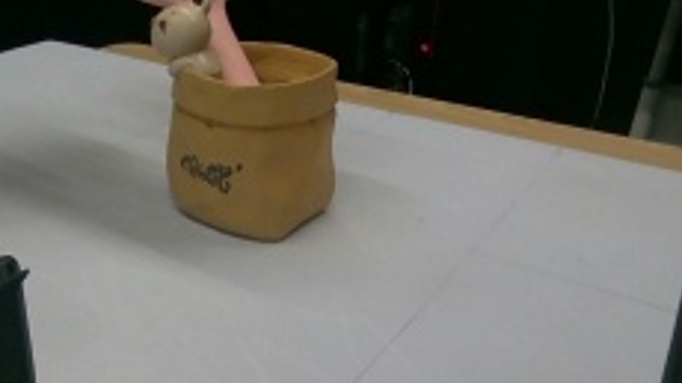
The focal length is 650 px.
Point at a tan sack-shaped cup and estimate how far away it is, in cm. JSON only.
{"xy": [253, 179], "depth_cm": 29.4}
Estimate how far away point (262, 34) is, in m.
1.480
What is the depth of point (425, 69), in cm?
200.7
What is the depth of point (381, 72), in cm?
199.1
